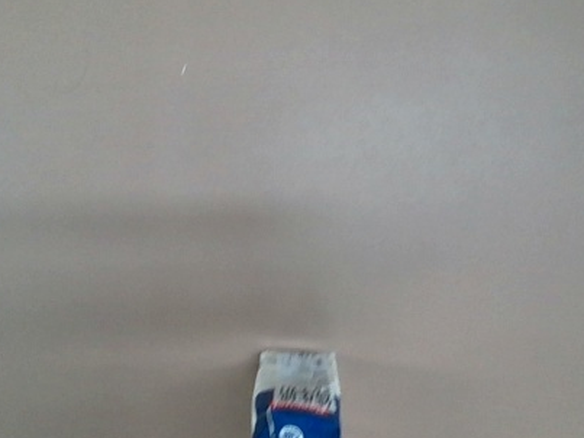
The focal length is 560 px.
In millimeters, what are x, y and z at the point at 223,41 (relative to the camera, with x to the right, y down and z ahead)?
(-64, -166, 545)

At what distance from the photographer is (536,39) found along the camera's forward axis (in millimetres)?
541

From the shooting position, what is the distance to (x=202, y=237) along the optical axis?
55.8 cm

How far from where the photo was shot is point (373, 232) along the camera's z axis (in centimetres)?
55.5

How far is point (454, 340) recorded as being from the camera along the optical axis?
0.562 m

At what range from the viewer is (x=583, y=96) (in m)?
0.544

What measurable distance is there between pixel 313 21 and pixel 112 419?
44.7 centimetres

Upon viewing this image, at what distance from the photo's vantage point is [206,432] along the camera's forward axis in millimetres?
573

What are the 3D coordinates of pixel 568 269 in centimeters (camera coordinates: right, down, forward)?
(28.1, 5.1, 55.6)

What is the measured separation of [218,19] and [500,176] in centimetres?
31.0

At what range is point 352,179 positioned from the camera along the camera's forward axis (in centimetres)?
55.2

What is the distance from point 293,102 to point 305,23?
7.3cm

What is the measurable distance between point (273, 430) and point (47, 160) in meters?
0.345

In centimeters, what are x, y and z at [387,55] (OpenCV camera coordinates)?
(9.1, -15.4, 54.3)

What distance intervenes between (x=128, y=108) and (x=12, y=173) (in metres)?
0.131

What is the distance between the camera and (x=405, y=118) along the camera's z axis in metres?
0.547

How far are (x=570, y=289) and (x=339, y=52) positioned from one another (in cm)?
33.0

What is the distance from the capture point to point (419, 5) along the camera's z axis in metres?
0.540
